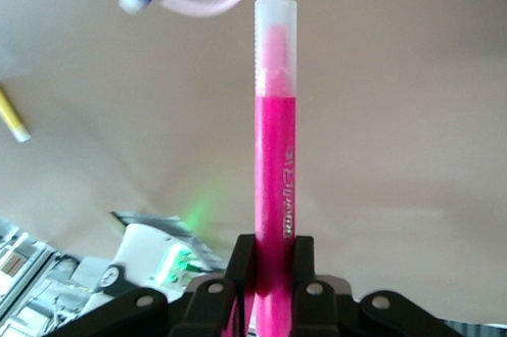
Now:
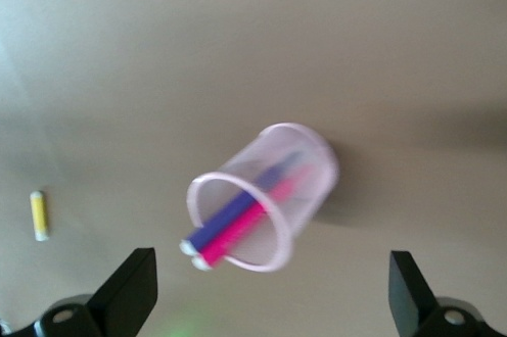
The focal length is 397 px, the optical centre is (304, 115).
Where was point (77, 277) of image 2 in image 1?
[78, 167]
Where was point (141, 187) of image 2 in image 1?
[86, 19]
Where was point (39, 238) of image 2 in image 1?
[21, 138]
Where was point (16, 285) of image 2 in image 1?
[32, 201]
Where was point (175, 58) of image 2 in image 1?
out of view
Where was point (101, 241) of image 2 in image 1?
[80, 114]
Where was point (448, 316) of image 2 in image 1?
on the gripper
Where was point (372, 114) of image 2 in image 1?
out of view
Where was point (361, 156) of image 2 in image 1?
out of view
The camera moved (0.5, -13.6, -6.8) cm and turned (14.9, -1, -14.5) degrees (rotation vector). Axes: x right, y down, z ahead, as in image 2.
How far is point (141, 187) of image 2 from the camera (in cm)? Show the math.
Same point in image 1: (86, 19)
Lens distortion: small
Without the rotation = (86, 19) rotated by (-14.9, 1, 14.5) degrees = (121, 76)
Shift in y = 76 - 187 = -111 px
Pixels from centre = 76 - 115 = -39 px
Depth = (focal length · move down - pixels from centre · move ahead) / shift = (397 · (-13.6) - (-39) · (-6.8)) / (-111) = (-5399.2 - 265.2) / (-111) = -5664.4 / (-111) = 51.0 cm
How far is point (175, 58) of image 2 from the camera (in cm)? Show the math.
Same point in image 1: out of view, so can't triangulate
Depth ≈ 37.9 cm
